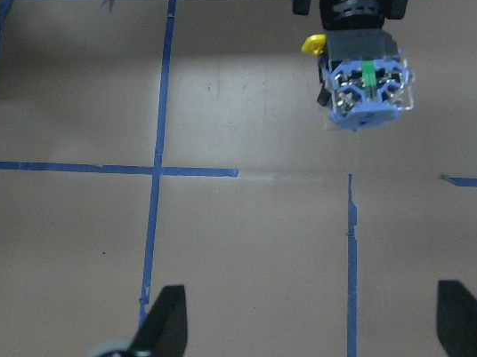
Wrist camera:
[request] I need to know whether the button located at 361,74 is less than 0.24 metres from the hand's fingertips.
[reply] Yes.
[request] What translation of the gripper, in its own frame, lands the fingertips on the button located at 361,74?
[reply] Right: 0.041 metres, then up: 0.090 metres, then forward: 0.117 metres.
